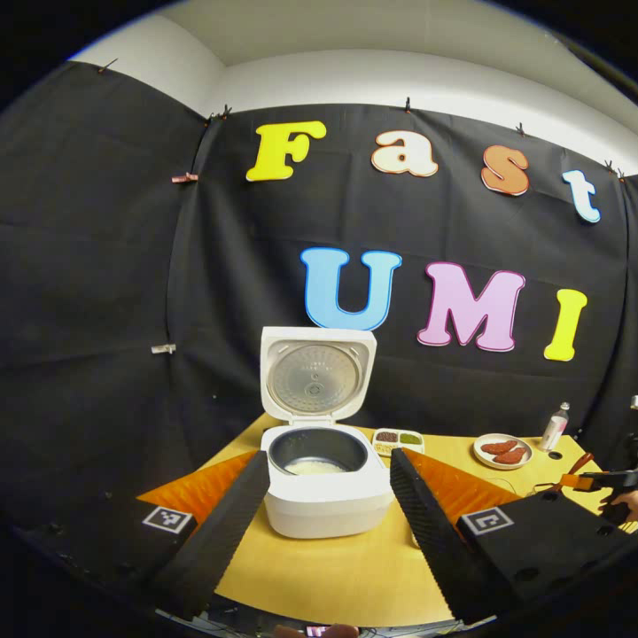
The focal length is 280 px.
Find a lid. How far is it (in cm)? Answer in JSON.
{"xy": [315, 360], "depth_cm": 59.5}
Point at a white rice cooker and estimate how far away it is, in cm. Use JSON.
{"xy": [330, 497], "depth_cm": 35.1}
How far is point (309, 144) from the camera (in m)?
0.863
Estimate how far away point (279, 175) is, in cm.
89.8
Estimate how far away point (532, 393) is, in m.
0.831
